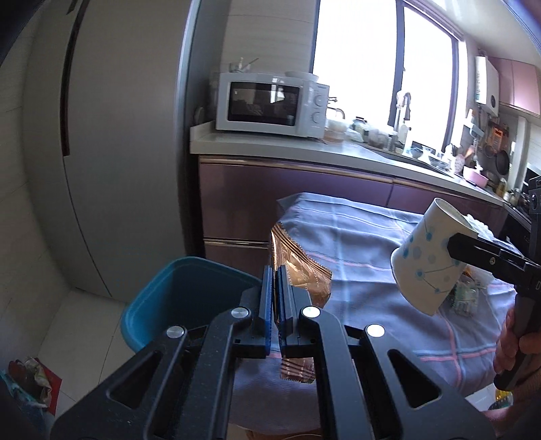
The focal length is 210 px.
[INFO] excess range of the microwave at [267, 105] relative to the purple checked cloth at [365, 243]: 16 inches
[INFO] excess range of the surface at [188, 322] relative to the gold snack wrapper at [297, 267]: 10 inches
[INFO] excess range of the surface at [267, 85] relative to the blue bin at [182, 298]: 13 inches
